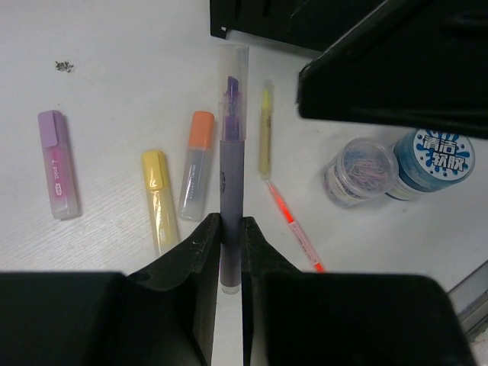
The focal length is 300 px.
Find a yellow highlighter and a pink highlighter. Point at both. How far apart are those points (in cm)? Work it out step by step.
Yellow highlighter: at (156, 177), depth ≈ 29.9 cm
Pink highlighter: at (56, 160), depth ≈ 29.8 cm
Difference in the image plane ≈ 10.3 cm
Depth difference = 29.9 − 29.8 = 0.1 cm
Total distance = √(difference in the image plane² + depth difference²) = √(10.3² + 0.1²) = 10.3 cm
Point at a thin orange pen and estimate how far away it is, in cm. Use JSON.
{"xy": [307, 248], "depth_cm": 30.9}
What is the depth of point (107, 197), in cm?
30.5
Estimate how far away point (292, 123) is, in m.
0.345
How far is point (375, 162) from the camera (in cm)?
29.5
